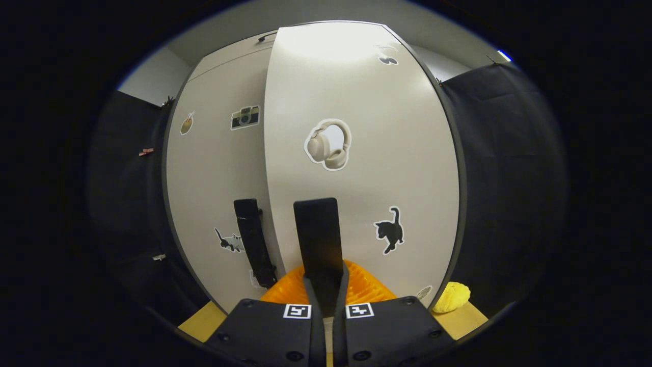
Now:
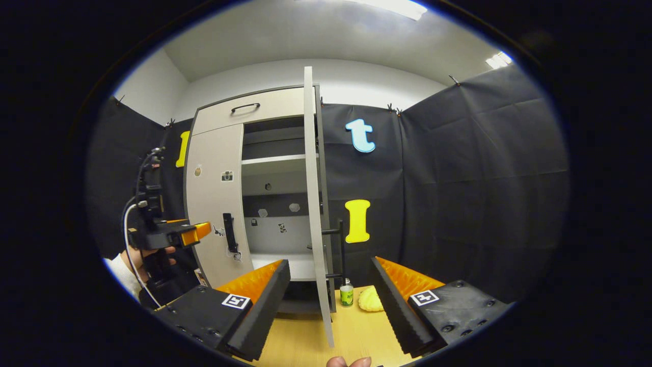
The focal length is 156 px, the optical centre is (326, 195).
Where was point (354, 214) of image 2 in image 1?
hidden
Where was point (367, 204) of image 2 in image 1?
hidden
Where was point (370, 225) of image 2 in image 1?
hidden
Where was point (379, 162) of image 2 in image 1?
hidden
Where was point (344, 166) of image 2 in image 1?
hidden
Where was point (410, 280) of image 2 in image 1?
on the gripper
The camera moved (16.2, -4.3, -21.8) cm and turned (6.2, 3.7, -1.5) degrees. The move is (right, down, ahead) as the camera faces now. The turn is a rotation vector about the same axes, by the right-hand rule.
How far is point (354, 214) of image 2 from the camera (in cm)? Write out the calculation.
In image 1: hidden, so can't triangulate
Estimated depth: about 89.9 cm
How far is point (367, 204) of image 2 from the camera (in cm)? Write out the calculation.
In image 1: hidden, so can't triangulate
Estimated depth: about 89.5 cm
